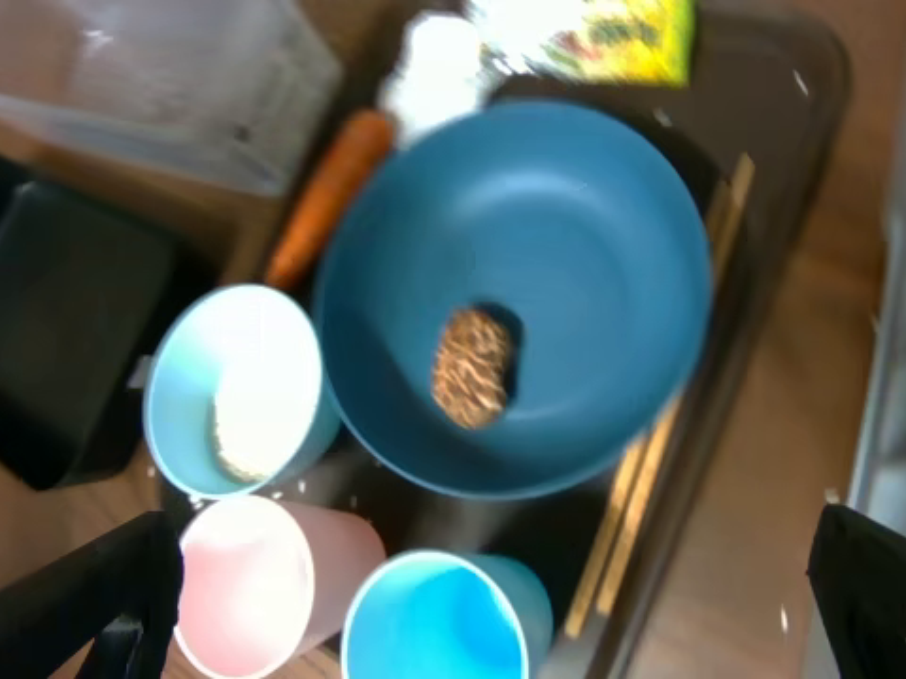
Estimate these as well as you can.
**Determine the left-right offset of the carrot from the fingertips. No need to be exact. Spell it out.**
Left three inches

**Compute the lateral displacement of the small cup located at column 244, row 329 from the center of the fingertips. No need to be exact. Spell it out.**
Left six inches

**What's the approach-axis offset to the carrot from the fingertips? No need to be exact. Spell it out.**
Thirteen inches

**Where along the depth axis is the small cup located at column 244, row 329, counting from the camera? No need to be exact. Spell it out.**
Fourteen inches

